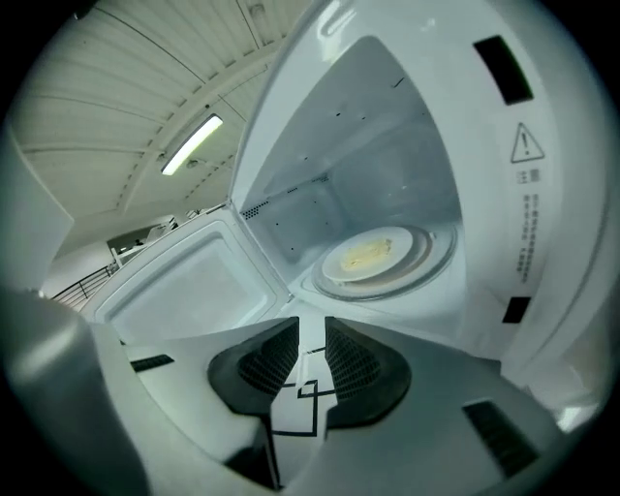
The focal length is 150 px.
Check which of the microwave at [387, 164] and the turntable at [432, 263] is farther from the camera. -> microwave
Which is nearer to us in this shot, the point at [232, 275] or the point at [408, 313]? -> point at [408, 313]
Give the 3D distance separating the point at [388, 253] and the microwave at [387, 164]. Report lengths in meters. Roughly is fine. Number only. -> 0.21
